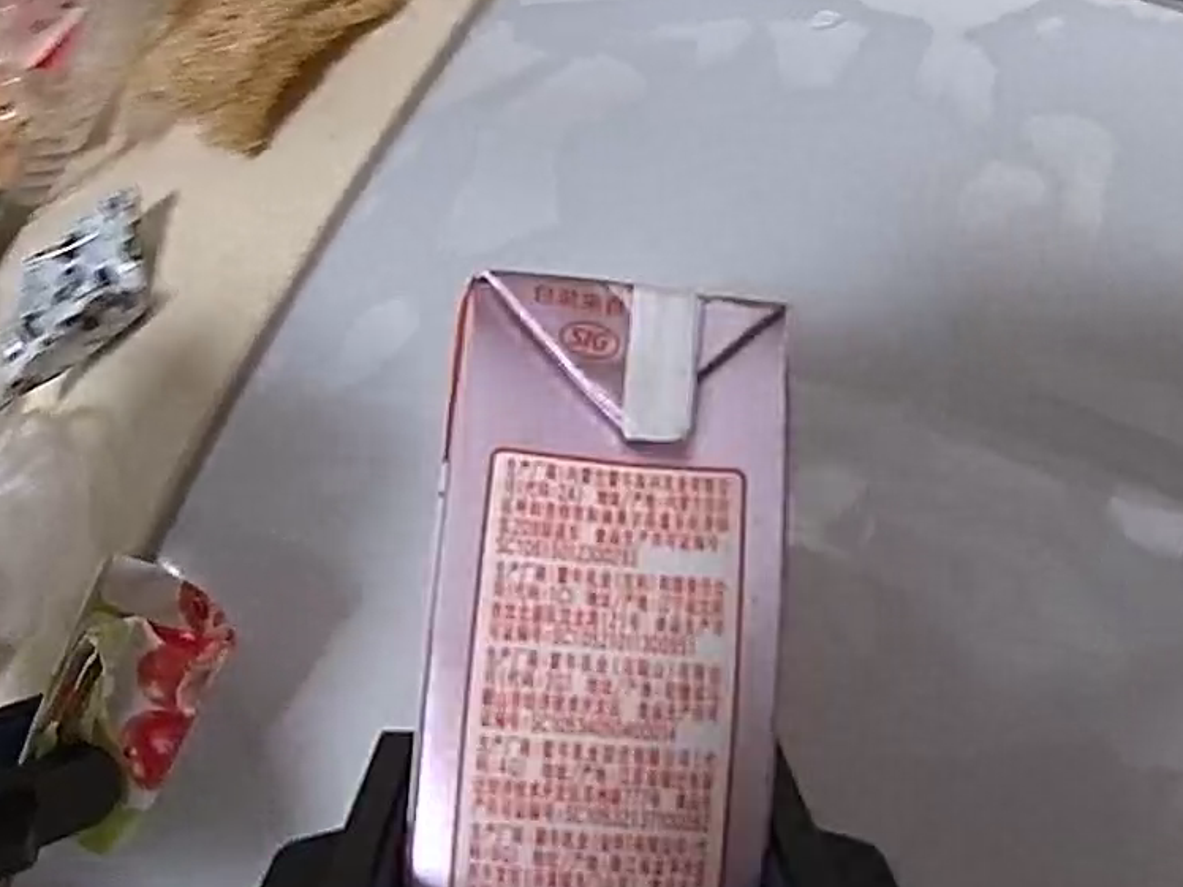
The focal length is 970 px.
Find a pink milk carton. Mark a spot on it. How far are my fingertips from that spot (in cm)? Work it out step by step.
Where the fingertips would meet: pixel (582, 765), depth ≈ 12.9 cm
Pink milk carton: pixel (592, 775), depth ≈ 9.3 cm
Forward = object depth - fingertip depth = 9.3 - 12.9 = -3.6 cm
Right of the fingertips ≈ 0.1 cm
Down from the fingertips ≈ -0.9 cm
Straight-line distance = sqrt(forward^2 + right^2 + down^2) = sqrt((-3.6)^2 + 0.1^2 + (-0.9)^2) = 3.7 cm
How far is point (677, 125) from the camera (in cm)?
22.1
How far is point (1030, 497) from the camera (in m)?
0.162
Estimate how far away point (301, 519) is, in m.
0.232
